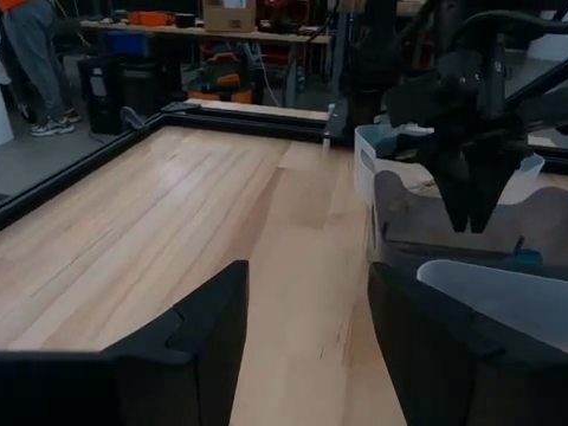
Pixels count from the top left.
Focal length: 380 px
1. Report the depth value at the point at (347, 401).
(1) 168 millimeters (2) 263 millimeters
(2) 263 millimeters
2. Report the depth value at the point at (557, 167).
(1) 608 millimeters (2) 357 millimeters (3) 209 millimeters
(1) 608 millimeters
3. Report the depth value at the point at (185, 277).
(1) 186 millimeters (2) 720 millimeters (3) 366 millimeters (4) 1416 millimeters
(3) 366 millimeters
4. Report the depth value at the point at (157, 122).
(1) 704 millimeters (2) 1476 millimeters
(1) 704 millimeters
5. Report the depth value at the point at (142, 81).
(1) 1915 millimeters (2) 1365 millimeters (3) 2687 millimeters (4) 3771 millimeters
(3) 2687 millimeters
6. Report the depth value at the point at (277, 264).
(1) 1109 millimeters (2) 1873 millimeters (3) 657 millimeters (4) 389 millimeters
(4) 389 millimeters
